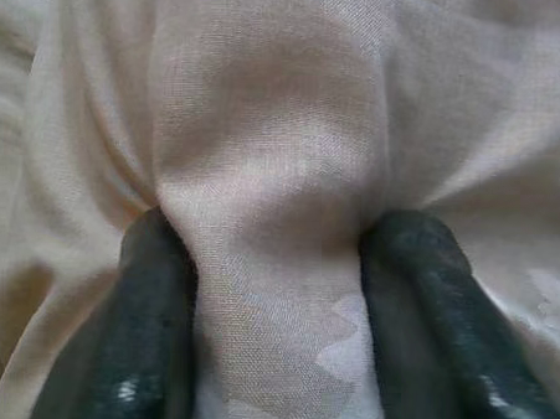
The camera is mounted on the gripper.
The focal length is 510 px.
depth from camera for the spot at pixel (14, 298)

4.6 in

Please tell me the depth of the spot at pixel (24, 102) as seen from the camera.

5.2 in

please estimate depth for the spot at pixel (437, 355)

2.5 in

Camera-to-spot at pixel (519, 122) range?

3.8 in

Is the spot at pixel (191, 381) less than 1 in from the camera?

no

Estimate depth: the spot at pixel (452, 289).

2.7 in

